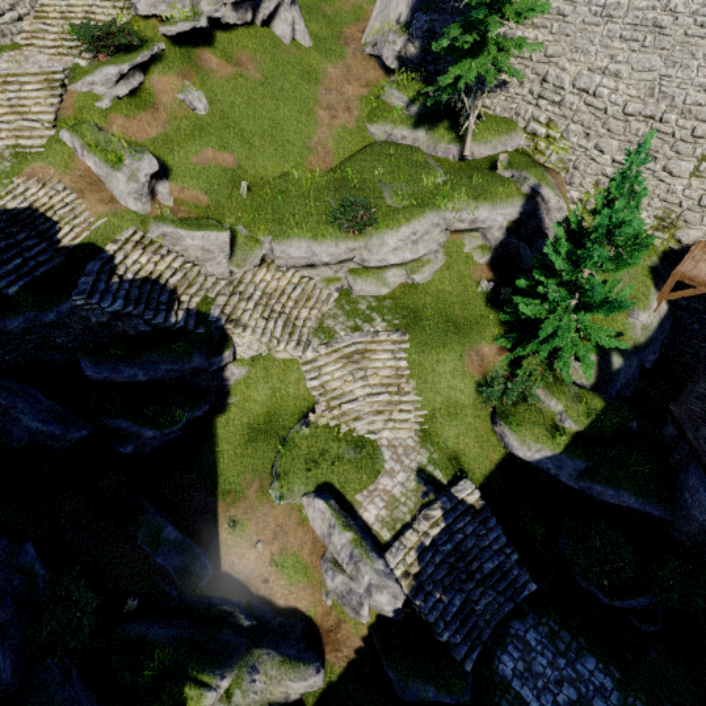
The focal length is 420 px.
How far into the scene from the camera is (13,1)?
691 inches

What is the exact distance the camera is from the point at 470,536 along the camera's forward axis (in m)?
14.0

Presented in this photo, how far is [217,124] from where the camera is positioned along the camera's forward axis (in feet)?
58.7

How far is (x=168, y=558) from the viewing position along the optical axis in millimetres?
13480

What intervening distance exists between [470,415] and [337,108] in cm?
1599

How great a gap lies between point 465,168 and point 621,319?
9138 millimetres

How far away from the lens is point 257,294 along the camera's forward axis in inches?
656

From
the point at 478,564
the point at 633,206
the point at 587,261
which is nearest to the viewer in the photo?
the point at 633,206

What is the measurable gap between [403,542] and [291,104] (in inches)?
761

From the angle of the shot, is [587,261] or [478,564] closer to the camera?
[587,261]

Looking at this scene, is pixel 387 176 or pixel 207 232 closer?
pixel 207 232

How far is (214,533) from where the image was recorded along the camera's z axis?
1489 cm

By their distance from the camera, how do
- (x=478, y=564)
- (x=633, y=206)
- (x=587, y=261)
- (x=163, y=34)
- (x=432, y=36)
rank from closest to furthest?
(x=633, y=206) → (x=587, y=261) → (x=478, y=564) → (x=163, y=34) → (x=432, y=36)

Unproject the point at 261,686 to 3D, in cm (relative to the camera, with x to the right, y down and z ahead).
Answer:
(-255, 931, 1176)

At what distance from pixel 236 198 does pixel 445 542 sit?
15.4 m

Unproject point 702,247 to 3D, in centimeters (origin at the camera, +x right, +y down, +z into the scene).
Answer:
(1382, -418, 1671)

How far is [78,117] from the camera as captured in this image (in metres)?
15.8

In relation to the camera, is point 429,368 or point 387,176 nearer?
point 429,368

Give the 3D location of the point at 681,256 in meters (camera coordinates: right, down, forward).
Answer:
(13.71, -4.02, 17.63)

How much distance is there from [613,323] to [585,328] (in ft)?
11.1

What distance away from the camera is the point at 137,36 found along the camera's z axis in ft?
52.1

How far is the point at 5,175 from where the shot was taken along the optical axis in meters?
14.8

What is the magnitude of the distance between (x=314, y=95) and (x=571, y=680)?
2504 centimetres
